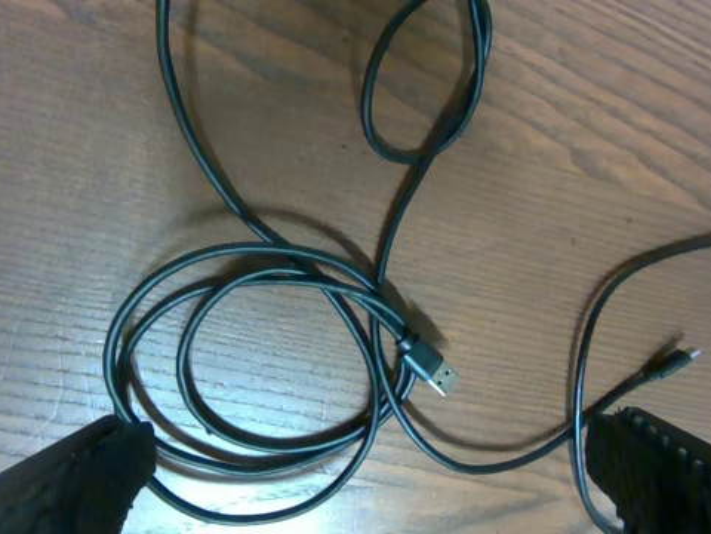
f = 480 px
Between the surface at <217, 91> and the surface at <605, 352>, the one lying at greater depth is the surface at <605, 352>.
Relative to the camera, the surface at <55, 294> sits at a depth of 7.9 in.
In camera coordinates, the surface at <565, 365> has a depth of 10.4 in.
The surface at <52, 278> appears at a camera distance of 7.8 in.
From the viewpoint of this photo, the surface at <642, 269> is 10.7 in away.
